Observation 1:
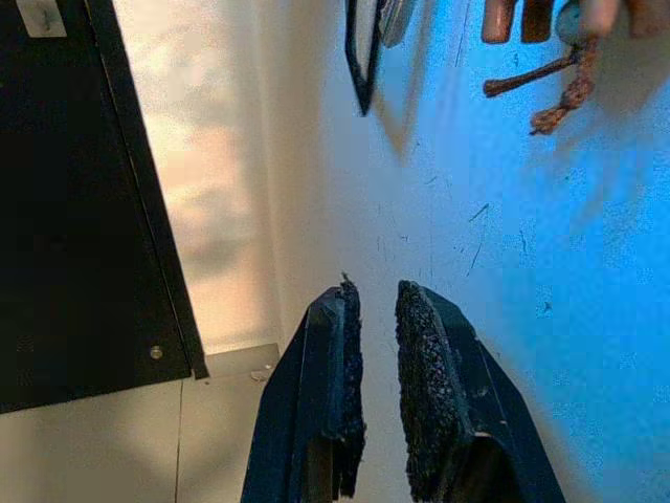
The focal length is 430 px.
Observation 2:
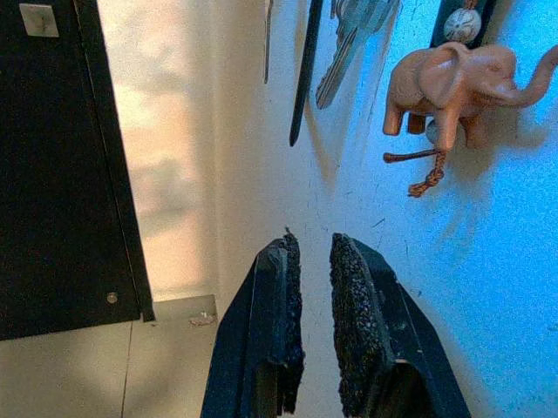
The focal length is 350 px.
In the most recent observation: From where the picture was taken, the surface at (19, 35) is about 0.628 metres away.
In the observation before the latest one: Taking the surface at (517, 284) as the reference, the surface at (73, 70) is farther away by 0.525 metres.
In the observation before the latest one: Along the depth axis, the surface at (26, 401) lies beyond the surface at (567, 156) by 0.819 metres.
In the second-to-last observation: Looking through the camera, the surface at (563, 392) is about 0.101 metres away.
